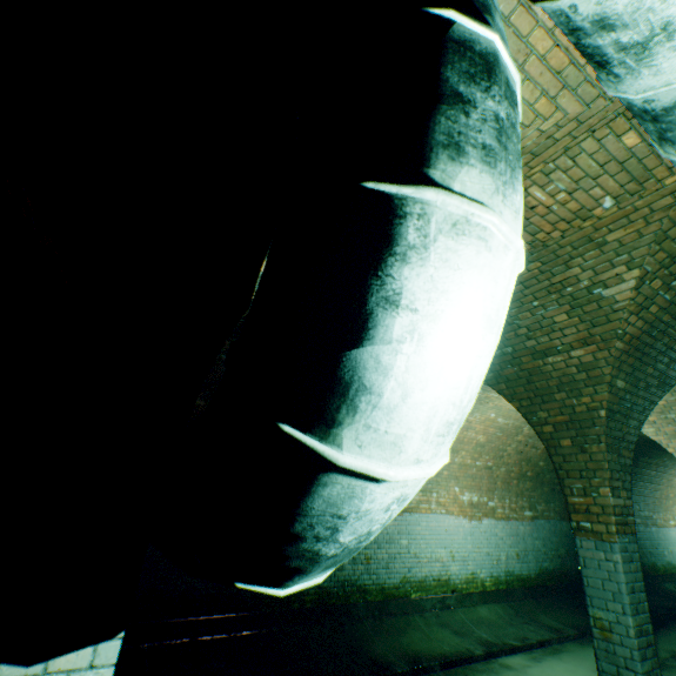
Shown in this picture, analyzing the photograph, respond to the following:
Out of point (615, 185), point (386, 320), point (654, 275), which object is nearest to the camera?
point (386, 320)

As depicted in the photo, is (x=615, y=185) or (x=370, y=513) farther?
(x=615, y=185)

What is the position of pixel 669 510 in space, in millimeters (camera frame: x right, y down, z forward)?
(14133, 7316, 15309)

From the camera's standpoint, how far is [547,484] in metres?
11.3

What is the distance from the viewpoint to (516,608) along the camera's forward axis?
351 inches

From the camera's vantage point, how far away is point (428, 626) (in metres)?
7.46

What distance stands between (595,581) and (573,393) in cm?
202

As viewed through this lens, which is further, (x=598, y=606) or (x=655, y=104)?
(x=598, y=606)

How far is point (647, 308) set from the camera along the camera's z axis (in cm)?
368

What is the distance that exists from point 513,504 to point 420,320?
1186 cm

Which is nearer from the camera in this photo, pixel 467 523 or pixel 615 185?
pixel 615 185

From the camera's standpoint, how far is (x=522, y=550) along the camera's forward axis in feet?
33.3

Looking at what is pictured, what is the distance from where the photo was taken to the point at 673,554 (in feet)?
47.6

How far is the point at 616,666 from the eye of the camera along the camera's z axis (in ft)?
11.9

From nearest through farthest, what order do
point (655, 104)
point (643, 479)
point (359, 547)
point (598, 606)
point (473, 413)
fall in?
point (359, 547) → point (655, 104) → point (598, 606) → point (473, 413) → point (643, 479)

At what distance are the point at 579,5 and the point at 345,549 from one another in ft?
5.58

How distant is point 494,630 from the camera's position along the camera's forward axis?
7806 mm

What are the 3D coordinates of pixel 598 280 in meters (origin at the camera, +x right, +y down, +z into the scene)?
(2.56, -0.56, 3.56)

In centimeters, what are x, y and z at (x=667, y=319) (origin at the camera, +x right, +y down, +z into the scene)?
(353, -20, 386)

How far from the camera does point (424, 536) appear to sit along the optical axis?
862 cm

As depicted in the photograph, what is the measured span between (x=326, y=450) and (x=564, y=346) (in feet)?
14.2

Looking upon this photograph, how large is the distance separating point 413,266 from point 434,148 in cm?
24

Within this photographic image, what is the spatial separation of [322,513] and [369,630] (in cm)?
792
